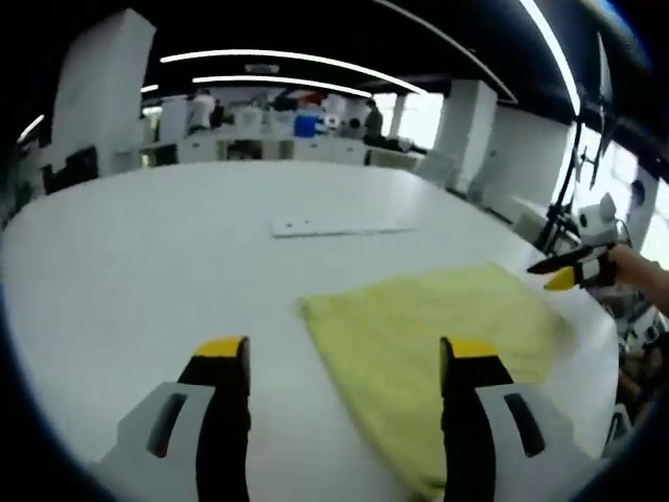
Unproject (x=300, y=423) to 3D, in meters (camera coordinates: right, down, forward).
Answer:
(-0.029, 0.120, 0.114)

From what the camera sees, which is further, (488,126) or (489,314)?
(488,126)

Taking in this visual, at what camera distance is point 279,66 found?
169.24 inches

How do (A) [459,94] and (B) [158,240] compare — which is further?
(A) [459,94]

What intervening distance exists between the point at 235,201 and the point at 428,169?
2.414 m

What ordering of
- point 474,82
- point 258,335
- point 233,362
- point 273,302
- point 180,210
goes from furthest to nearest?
point 474,82, point 180,210, point 273,302, point 258,335, point 233,362

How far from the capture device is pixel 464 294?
0.869 ft

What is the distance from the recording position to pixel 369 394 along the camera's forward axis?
0.457ft

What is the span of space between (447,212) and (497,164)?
4.458 metres

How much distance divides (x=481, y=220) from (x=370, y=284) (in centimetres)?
56.1

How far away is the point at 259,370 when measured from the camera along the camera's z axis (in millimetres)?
144

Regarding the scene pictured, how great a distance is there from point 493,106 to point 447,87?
1212 millimetres

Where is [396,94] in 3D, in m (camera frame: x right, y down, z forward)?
(1.499, -4.225, 5.048)

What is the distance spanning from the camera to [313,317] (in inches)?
7.95

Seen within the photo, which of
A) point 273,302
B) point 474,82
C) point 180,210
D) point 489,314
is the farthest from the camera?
point 474,82

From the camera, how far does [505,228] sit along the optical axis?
61.7 centimetres

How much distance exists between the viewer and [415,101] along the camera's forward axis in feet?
15.099

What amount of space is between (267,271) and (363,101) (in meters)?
6.687

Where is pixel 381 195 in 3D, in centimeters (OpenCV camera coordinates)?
(10.6, -14.3, 60.6)

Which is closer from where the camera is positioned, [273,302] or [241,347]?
[241,347]

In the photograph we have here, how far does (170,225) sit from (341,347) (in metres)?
0.335

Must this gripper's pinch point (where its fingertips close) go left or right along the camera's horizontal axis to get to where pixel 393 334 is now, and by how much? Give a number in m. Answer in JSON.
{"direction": "right", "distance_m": 0.050}

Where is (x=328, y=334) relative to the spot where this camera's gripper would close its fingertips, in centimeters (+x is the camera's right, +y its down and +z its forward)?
(-1.0, 2.8, 6.3)

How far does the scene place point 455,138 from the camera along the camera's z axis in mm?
3587

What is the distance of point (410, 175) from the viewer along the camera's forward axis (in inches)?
40.79

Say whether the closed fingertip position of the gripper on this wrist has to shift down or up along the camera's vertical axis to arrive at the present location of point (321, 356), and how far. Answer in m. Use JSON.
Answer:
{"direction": "down", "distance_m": 0.040}

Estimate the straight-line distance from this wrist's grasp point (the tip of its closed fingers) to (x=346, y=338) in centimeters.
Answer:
6.8
